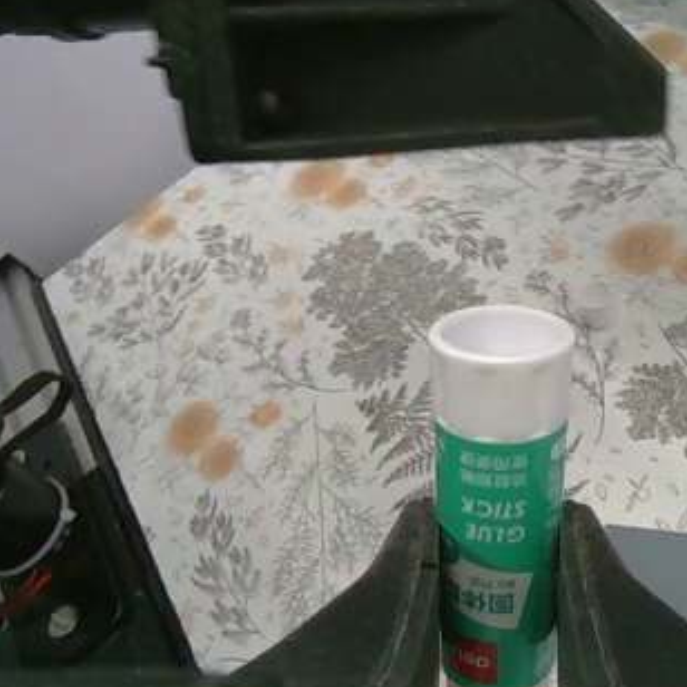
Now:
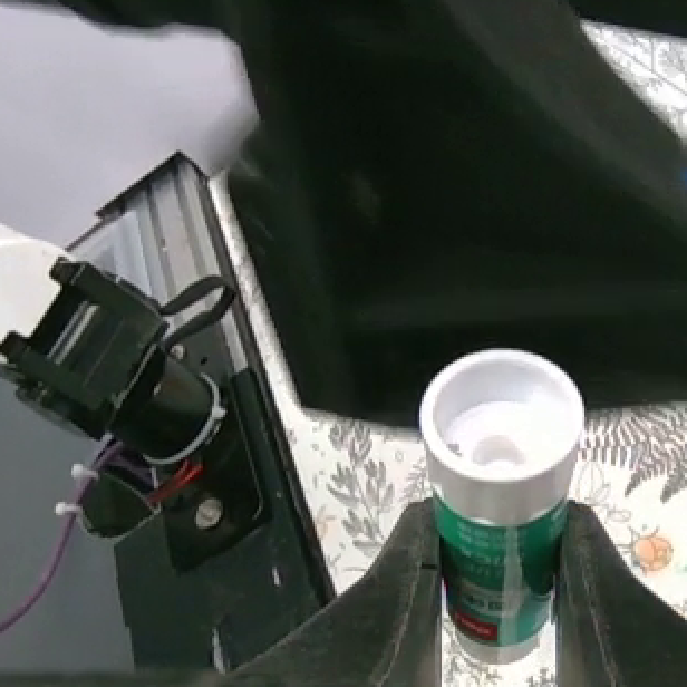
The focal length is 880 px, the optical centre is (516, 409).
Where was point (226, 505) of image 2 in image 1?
[81, 612]
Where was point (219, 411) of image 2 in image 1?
[69, 514]
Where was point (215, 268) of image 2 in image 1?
[53, 367]
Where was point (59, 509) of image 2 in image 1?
out of view
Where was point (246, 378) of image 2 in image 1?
[96, 477]
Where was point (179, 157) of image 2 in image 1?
[9, 259]
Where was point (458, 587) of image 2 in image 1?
on the gripper
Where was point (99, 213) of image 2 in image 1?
out of view
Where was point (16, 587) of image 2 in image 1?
out of view
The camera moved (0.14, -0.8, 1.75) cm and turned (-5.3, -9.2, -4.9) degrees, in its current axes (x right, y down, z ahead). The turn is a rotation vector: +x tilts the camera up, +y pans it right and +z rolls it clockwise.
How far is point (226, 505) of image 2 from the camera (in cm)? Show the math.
Match in image 1: (81, 612)
Lens distortion: small
Without the rotation = (81, 612) rotated by (5.3, 9.2, 4.9) degrees = (239, 489)
Shift in y = 489 - 505 = -16 px
Pixels from centre = 489 - 409 = 80 px
Depth = (focal length * move down - pixels from centre * move ahead) / shift = (880 * (-0.8) - 80 * 1.75) / (-16) = (-704 - 140) / (-16) = -844 / (-16) = 52.8 cm
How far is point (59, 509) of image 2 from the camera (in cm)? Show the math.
Match in image 1: out of view, so can't triangulate
Estimated depth: about 58.3 cm
